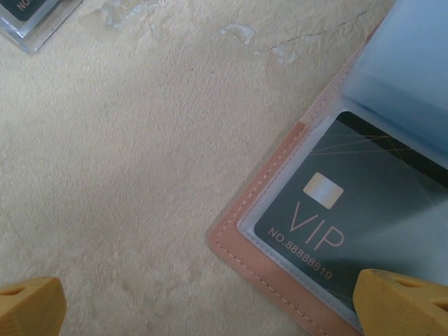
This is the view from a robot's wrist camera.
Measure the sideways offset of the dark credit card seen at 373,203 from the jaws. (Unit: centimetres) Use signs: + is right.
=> 5.6
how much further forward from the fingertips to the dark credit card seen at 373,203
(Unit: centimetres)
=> 1.6
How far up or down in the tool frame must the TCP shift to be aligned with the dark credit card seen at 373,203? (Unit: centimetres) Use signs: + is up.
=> 2.1
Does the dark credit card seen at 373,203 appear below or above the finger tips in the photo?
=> above
